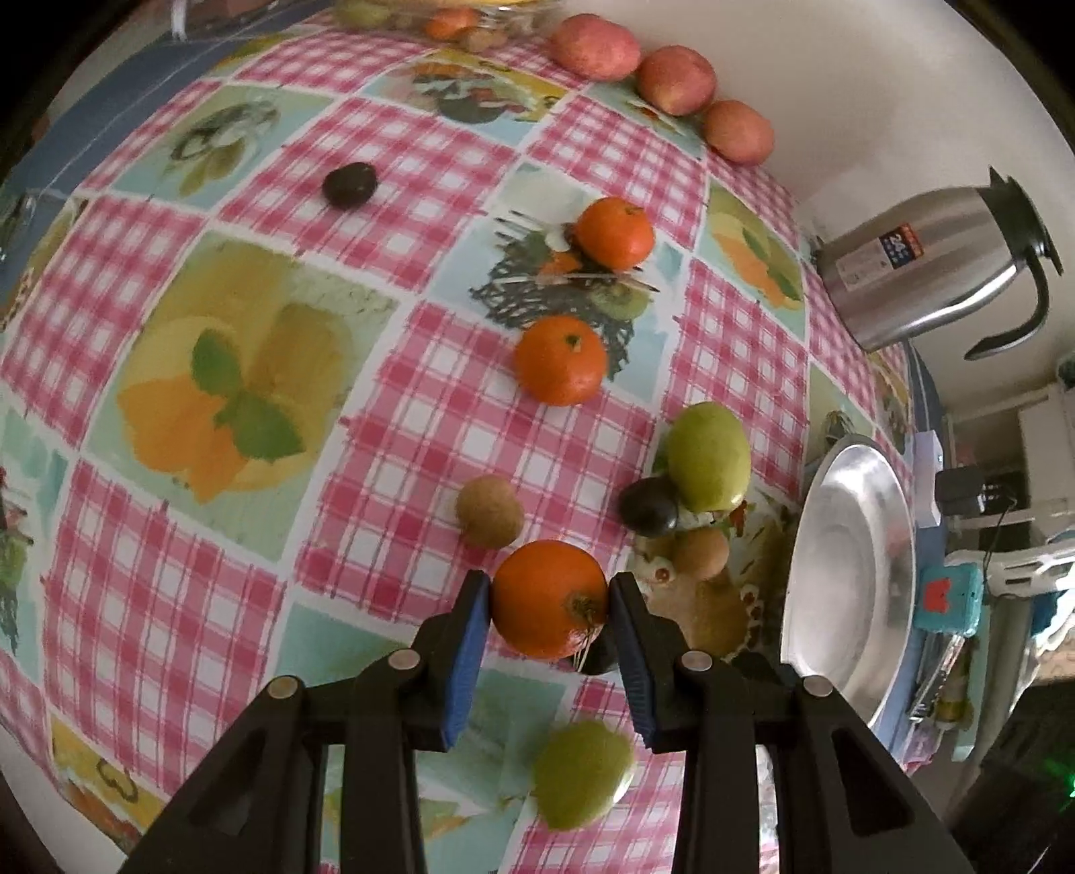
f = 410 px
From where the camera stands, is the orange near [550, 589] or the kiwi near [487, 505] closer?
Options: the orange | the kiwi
the orange

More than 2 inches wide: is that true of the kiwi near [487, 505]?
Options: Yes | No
No

